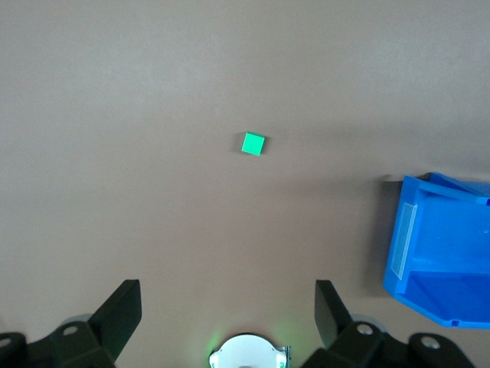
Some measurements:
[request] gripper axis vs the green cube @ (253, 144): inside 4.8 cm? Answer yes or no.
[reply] No
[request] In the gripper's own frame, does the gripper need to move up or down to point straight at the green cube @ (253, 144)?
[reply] Up
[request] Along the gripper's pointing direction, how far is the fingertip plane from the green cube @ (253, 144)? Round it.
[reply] 40 cm
